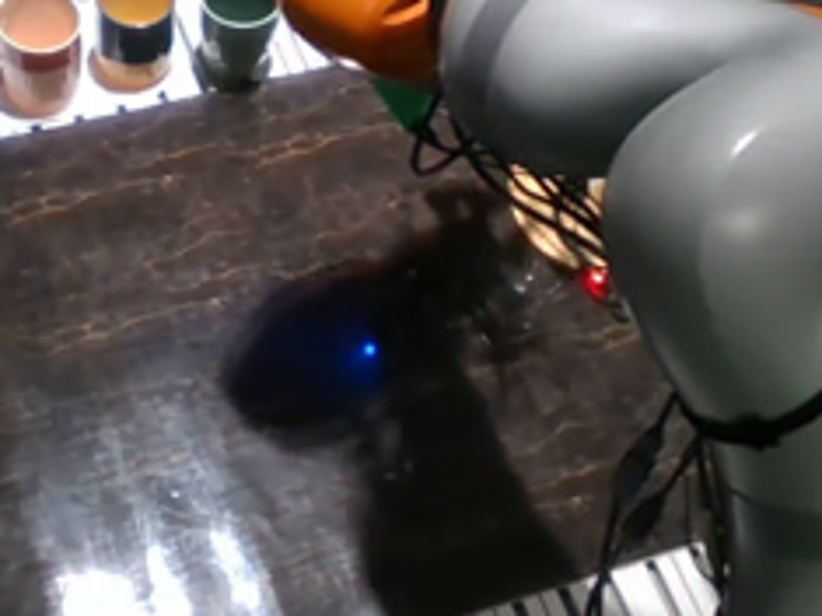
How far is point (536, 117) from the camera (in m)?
0.960
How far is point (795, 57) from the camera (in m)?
0.837
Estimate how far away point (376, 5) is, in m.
1.094
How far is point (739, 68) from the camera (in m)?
0.871
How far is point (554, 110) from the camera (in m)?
0.953
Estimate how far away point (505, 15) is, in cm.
97.1
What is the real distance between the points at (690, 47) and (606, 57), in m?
0.048
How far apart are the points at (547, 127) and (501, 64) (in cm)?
4.8
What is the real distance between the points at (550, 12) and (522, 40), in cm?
2.3
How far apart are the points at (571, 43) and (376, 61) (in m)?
0.219
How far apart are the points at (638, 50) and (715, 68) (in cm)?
4.8
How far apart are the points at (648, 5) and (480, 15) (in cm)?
10.5
